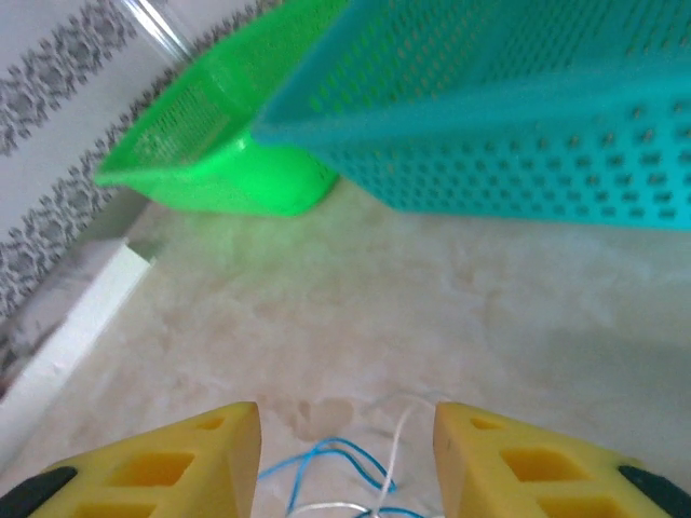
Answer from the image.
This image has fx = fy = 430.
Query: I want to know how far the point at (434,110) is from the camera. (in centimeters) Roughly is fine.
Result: 15cm
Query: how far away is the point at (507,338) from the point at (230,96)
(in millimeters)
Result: 551mm
